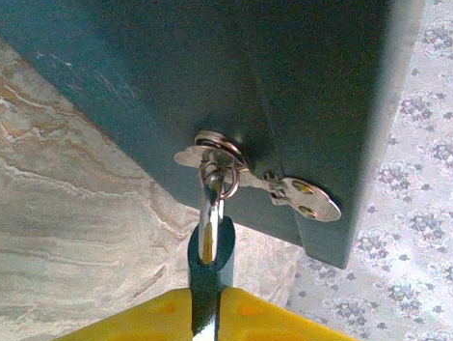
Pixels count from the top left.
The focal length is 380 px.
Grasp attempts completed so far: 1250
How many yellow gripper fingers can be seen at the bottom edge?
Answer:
There are two yellow fingers at the bottom edge.
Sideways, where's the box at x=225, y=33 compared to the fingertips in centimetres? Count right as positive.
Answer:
0.2
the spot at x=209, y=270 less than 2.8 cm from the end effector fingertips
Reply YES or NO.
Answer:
YES.
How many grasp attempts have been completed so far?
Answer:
1250 grasp attempts
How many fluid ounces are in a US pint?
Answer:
There are 16 US fluid ounces in a US pint.
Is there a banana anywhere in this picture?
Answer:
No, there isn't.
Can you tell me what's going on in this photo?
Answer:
A gripper with yellow fingers is at a shiny metal latch on a dark blue-green, box-like object, with marble-patterned and floral surfaces around it.
